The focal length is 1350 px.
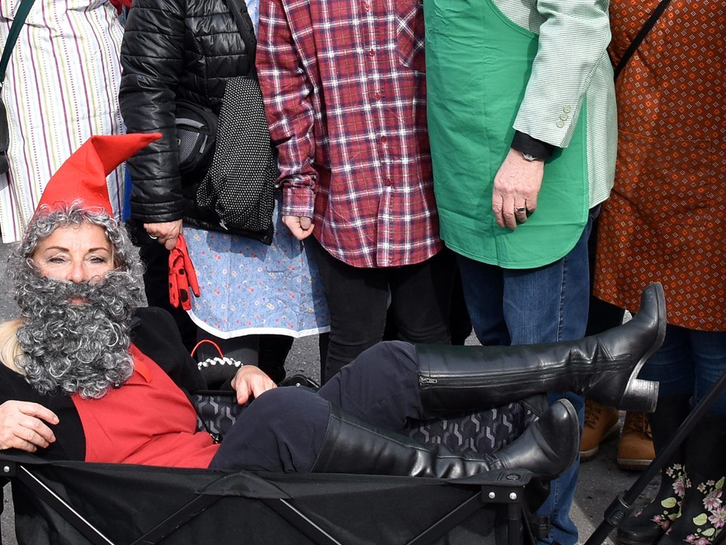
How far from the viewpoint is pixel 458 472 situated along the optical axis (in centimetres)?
278

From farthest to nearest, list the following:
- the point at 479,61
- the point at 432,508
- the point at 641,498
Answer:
1. the point at 641,498
2. the point at 479,61
3. the point at 432,508

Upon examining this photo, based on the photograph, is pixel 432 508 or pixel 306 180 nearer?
pixel 432 508

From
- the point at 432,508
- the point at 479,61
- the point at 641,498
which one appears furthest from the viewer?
the point at 641,498

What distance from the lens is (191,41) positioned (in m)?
3.50

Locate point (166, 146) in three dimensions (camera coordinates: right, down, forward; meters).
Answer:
(-0.51, -0.33, 3.49)

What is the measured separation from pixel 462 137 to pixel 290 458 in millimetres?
910

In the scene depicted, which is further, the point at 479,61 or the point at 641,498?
the point at 641,498

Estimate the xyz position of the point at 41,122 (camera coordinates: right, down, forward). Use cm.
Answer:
(-97, -45, 401)

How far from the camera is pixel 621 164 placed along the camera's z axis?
3.46 meters

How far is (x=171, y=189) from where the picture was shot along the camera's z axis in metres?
3.52

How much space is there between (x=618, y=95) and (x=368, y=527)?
1361mm

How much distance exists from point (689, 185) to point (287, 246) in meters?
1.03

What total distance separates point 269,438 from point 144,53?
1244 millimetres

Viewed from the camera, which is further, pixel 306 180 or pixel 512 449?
pixel 306 180

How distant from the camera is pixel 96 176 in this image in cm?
303

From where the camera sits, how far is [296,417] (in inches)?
107

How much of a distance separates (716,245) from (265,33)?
122cm

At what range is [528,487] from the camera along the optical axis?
104 inches

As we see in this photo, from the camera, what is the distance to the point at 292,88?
11.3 feet

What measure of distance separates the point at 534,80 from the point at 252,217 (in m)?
0.86

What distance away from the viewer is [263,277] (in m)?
3.62

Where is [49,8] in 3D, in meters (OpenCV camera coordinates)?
(-0.95, -0.80, 3.97)
